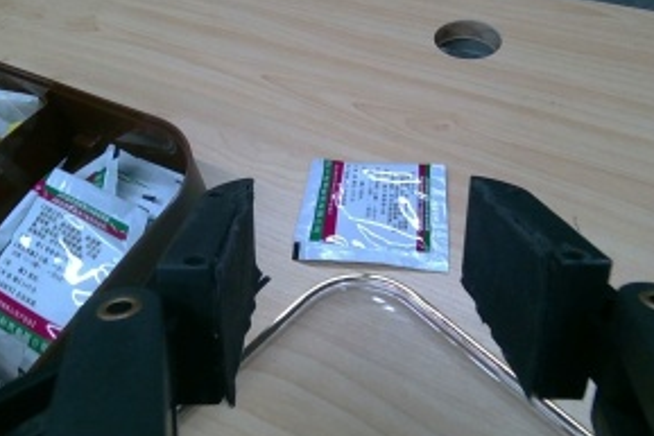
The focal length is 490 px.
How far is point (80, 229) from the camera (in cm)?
22.3
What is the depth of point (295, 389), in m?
0.22
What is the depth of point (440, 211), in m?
0.28
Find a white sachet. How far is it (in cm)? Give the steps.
Pixel: (374, 215)
Opposite edges: (298, 212), (448, 218)
Apparent size = √((448 − 298)² + (218 − 212)²) = 150 px
Physical size ≈ 8.4 cm
Depth = focal length × physical size / apparent size = 490 × 8.4 / 150 = 27.4 cm
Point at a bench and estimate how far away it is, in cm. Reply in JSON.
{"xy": [575, 125], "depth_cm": 31.2}
